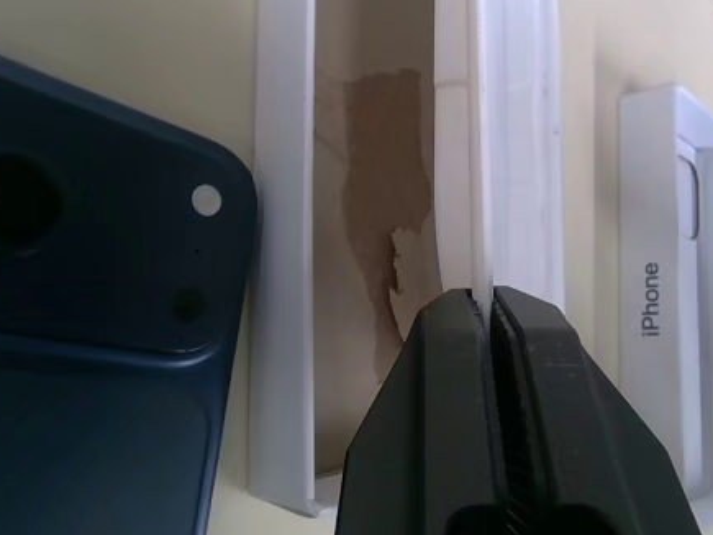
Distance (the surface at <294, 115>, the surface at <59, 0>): 4.5 cm
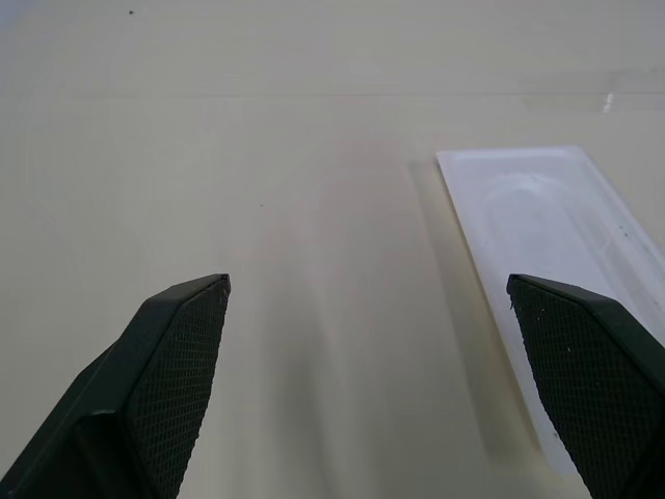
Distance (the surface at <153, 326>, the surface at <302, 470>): 9.7 cm
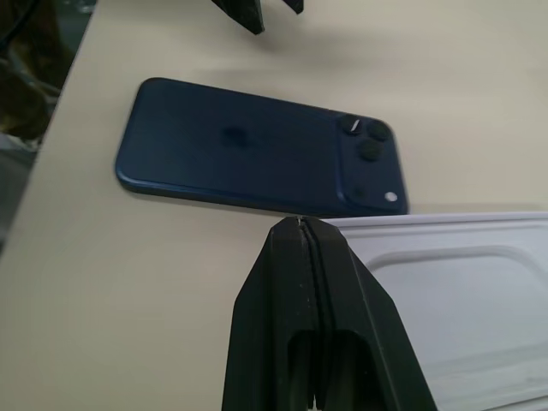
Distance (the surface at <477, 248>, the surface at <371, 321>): 14.9 cm
